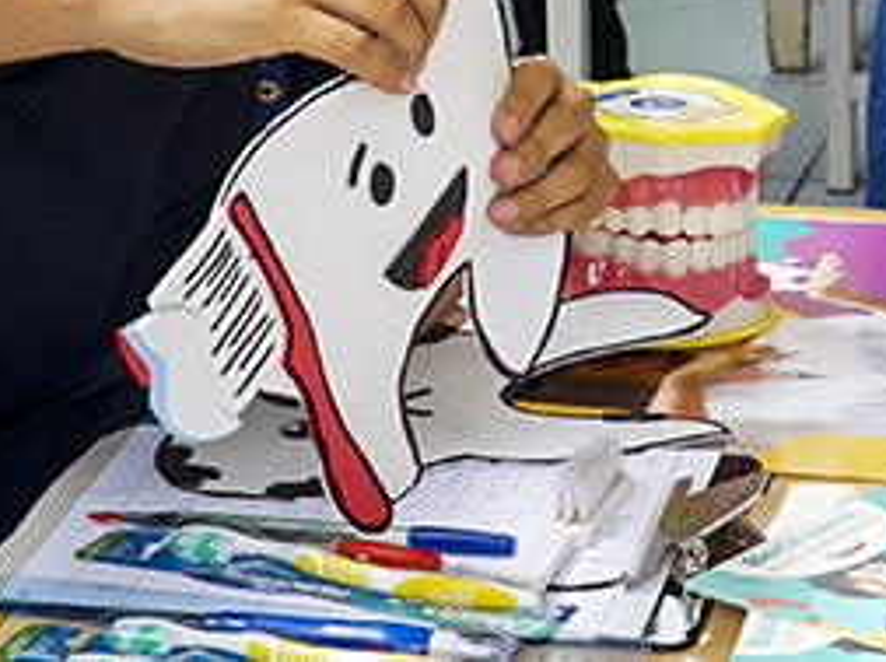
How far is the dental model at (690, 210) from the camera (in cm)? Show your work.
Edges: (690, 74), (692, 346)
True span parallel to the image plane ≈ 17.6 cm
Apparent span = √((692 - 690)² + (346 - 74)²) = 272 px
Focal length ≈ 2740 px
Depth = focal length · true span / apparent span = 2740 · 17.6 / 272 = 177.3 cm
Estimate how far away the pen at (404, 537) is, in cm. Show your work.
Edges: (90, 513), (514, 551)
True span parallel to the image plane ≈ 23.0 cm
Apparent span = √((514 - 90)² + (551 - 513)²) = 426 px
Depth = focal length · true span / apparent span = 2740 · 23.0 / 426 = 147.9 cm
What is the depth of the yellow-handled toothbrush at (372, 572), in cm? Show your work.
Edges: (165, 541), (524, 608)
True span parallel to the image plane ≈ 19.1 cm
Apparent span = √((524 - 165)² + (608 - 541)²) = 365 px
Depth = focal length · true span / apparent span = 2740 · 19.1 / 365 = 143.4 cm
